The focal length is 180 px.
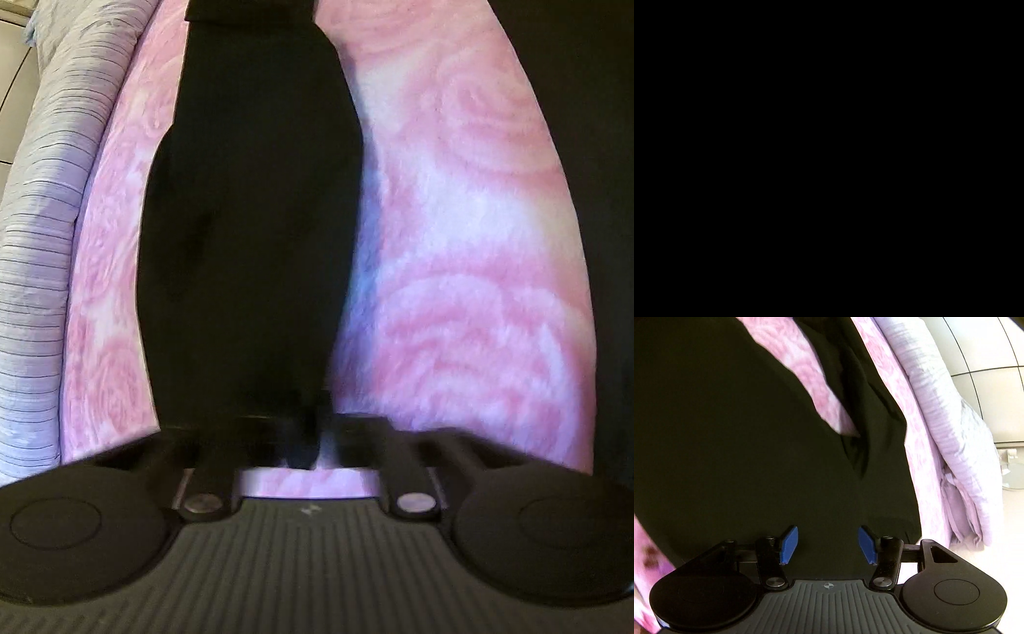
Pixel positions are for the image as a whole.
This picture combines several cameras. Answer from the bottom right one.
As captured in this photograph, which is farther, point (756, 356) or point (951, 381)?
point (951, 381)

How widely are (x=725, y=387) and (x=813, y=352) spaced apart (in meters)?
0.16

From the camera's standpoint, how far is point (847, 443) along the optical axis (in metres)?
0.27

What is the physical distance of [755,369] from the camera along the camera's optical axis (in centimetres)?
17.1

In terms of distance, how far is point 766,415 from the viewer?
0.18 metres

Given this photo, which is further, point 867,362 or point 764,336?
point 867,362

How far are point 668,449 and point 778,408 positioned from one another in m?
0.13

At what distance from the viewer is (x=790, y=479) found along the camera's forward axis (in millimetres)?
204

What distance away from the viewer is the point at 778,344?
19.1 cm

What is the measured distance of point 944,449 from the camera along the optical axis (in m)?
0.57

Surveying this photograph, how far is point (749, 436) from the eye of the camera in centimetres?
17.2

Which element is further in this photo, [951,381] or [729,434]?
[951,381]

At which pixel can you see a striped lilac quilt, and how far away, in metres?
[948, 419], 0.487 metres

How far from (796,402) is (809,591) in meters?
0.21

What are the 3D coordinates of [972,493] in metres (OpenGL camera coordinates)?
(0.626, -0.048, -0.566)

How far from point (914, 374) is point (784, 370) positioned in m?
0.48

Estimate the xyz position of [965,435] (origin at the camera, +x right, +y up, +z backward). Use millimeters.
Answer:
(571, 187, -540)

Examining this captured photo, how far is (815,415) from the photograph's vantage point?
0.23m
